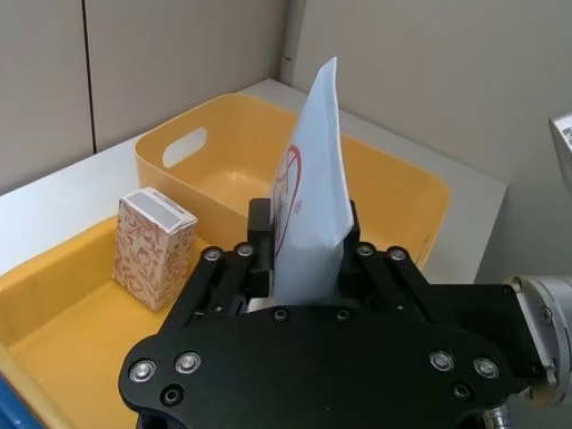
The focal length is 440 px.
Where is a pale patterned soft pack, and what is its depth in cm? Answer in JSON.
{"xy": [156, 228], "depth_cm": 37.1}
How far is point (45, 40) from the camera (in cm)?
47.1
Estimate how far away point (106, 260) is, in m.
0.414
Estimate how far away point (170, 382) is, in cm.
9.6
